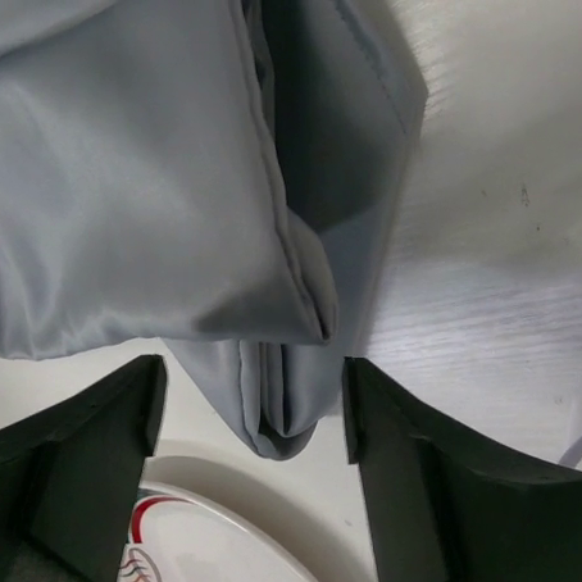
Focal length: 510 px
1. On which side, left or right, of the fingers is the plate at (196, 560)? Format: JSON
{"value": "left"}
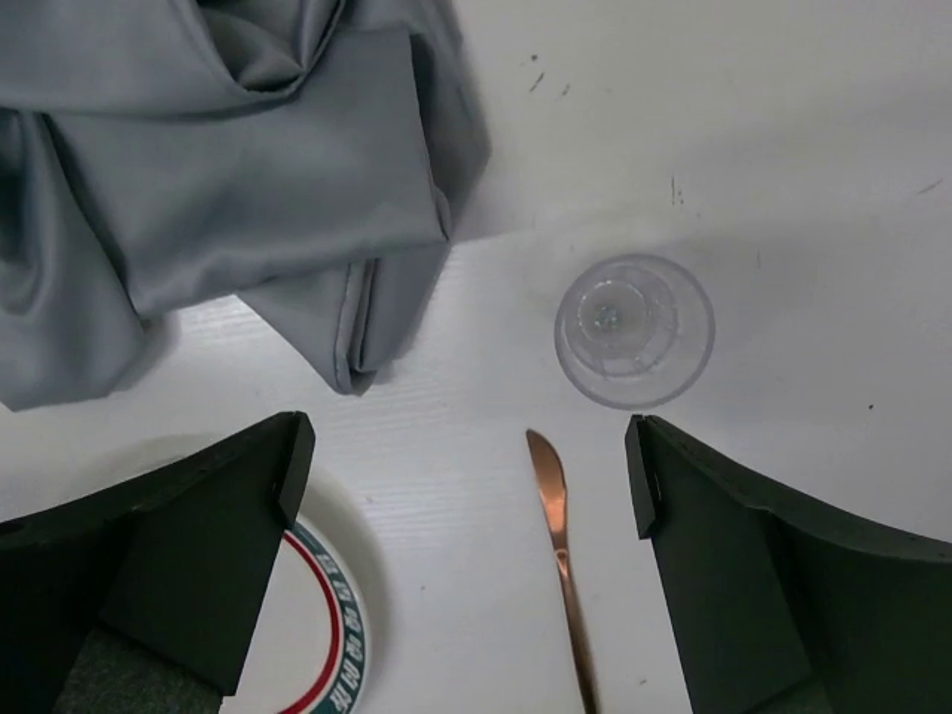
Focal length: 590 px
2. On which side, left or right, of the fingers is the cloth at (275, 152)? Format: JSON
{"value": "left"}
